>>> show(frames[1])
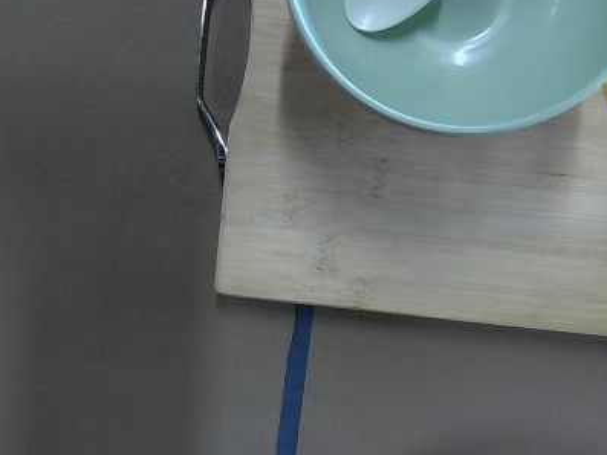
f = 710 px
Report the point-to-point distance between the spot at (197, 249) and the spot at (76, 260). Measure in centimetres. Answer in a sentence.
The distance of the spot at (197, 249) from the spot at (76, 260) is about 5.9 centimeters.
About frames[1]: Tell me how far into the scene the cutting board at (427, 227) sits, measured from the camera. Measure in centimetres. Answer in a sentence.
The cutting board at (427, 227) lies at roughly 33.2 centimeters from the camera.
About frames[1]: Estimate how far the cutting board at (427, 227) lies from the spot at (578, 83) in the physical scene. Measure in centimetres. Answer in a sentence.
A straight line from the spot at (578, 83) to the cutting board at (427, 227) would be 9.9 centimeters long.
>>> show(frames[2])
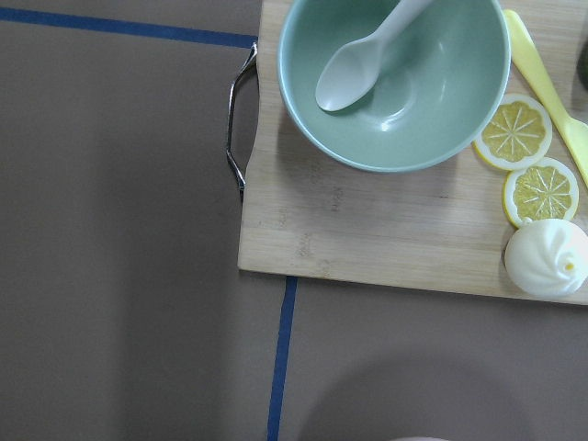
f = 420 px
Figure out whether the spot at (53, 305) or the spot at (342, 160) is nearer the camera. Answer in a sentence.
Of the two, the spot at (342, 160) and the spot at (53, 305), the one nearest the camera is the spot at (342, 160).
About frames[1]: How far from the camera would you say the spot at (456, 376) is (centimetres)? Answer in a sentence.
In camera coordinates, the spot at (456, 376) has a depth of 34.4 centimeters.
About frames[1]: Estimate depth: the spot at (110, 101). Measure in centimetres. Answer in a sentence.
The spot at (110, 101) has a depth from the camera of 33.6 centimeters.
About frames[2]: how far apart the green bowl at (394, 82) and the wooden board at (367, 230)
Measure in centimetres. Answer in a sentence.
A string stretched from the green bowl at (394, 82) to the wooden board at (367, 230) would measure 11.1 centimeters.
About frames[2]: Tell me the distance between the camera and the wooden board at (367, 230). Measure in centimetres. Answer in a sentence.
The estimated depth of the wooden board at (367, 230) from the camera is 33.2 centimeters.
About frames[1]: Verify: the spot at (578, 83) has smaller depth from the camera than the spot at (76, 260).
Yes.
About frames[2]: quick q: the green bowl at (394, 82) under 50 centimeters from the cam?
Yes.
